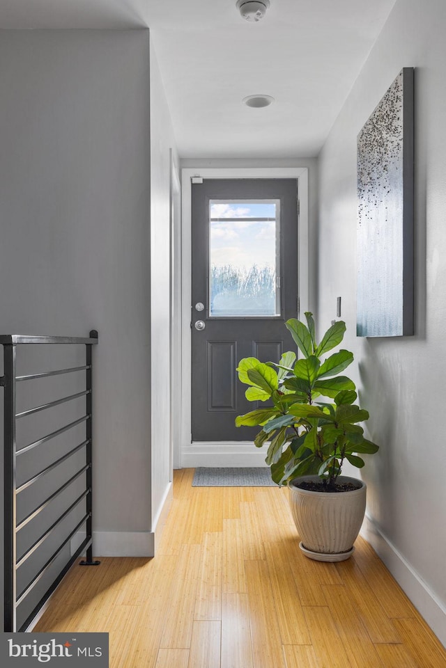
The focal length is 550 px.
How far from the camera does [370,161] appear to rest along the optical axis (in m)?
2.38

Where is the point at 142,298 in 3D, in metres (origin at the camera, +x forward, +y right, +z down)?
(2.36, -0.34, -0.15)

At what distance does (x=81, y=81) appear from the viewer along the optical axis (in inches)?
92.7

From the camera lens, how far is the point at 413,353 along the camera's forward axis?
195 centimetres

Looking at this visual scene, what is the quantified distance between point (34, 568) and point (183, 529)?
692 millimetres

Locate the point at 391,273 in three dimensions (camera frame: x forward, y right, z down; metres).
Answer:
(2.09, 0.63, -0.23)

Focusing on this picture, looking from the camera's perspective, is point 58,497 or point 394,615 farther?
point 58,497

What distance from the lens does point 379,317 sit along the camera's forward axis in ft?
7.37

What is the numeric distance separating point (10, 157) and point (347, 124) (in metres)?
1.76

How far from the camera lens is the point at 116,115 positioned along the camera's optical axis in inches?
93.0

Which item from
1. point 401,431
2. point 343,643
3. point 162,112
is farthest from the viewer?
point 162,112

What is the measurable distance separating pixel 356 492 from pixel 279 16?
1951 mm

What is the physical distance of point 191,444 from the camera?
404cm

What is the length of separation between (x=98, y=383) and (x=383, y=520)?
52.7 inches

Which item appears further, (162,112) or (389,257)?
(162,112)

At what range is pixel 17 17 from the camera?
7.36 ft

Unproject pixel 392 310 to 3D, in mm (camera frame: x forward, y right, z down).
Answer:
(2070, 634, -87)

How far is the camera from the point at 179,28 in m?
2.32

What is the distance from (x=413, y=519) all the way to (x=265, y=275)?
2404mm

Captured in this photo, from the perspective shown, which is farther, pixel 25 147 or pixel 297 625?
pixel 25 147

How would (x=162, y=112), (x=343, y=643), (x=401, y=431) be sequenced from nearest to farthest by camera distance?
(x=343, y=643) → (x=401, y=431) → (x=162, y=112)

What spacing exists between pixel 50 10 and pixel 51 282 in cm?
107

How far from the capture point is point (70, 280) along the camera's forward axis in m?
2.35
